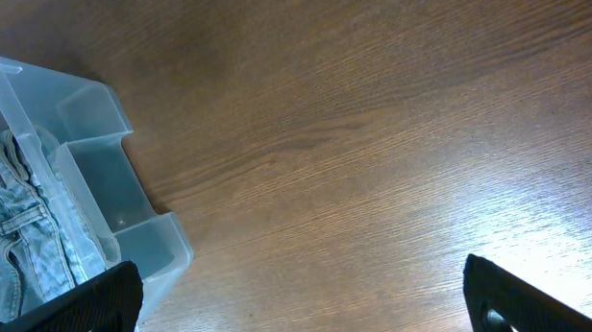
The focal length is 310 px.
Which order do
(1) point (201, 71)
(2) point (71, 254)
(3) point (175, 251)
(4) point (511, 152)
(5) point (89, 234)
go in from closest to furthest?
(5) point (89, 234)
(2) point (71, 254)
(4) point (511, 152)
(1) point (201, 71)
(3) point (175, 251)

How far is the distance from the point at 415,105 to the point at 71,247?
334 millimetres

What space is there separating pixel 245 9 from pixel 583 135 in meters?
0.336

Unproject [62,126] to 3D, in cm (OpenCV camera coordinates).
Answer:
(-27.8, -4.8, 36.3)

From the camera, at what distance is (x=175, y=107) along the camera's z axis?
344 millimetres

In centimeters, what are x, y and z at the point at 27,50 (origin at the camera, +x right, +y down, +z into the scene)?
(-32.6, -14.1, 36.8)

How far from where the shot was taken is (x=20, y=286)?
29.8 centimetres

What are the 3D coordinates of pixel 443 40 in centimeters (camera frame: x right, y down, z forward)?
(13.5, -11.5, 28.7)

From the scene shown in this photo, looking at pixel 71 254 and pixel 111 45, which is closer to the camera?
pixel 71 254

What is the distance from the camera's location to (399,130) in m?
0.306

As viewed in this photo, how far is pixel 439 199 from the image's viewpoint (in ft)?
1.017

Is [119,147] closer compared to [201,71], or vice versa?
[201,71]

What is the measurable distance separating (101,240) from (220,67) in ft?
0.654

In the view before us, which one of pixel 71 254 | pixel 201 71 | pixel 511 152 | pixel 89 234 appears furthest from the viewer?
pixel 201 71

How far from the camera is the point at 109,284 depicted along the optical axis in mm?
77

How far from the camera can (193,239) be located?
0.367 m

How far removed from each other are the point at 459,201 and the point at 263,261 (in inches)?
8.51

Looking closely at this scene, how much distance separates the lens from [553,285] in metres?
0.304

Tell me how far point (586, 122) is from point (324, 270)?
28.0 cm

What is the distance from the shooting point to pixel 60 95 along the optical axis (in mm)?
341

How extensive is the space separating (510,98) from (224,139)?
0.281 m

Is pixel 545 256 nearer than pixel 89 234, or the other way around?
pixel 89 234

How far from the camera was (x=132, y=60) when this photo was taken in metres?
0.345
